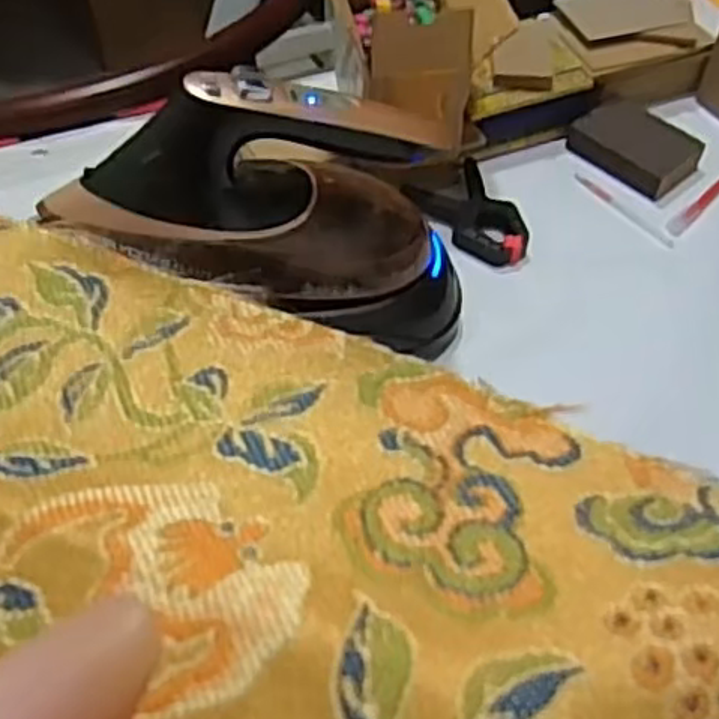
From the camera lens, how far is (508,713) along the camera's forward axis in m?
0.07

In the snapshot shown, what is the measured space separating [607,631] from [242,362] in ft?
0.15

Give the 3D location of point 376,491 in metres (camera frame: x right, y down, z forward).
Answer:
(0.002, 0.013, 0.088)

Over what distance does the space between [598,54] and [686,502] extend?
81.6cm

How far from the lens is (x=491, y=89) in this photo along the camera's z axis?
782mm

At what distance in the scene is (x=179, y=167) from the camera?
53.8cm

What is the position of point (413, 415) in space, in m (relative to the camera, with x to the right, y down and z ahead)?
(0.006, 0.006, 0.094)

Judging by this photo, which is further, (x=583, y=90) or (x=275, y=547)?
(x=583, y=90)

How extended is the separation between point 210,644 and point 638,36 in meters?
0.86

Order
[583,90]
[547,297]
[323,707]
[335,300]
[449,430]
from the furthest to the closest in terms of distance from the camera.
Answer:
1. [583,90]
2. [547,297]
3. [335,300]
4. [449,430]
5. [323,707]

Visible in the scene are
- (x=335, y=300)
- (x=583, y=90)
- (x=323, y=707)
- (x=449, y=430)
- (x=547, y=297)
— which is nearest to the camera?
(x=323, y=707)

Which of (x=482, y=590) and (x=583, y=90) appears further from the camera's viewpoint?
(x=583, y=90)

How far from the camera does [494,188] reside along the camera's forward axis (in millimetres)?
772

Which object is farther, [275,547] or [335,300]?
[335,300]

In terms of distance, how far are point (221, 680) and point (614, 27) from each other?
33.48 inches

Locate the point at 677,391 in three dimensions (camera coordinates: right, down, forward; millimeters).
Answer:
(224, 23, 643)

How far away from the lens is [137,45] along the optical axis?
209.8cm

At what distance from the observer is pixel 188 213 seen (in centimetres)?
55.7

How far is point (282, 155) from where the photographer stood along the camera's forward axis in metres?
0.73

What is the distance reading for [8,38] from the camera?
7.395 ft

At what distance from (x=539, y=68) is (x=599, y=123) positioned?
75 mm

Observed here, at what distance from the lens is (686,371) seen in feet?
2.14

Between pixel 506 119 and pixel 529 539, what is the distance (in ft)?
2.48
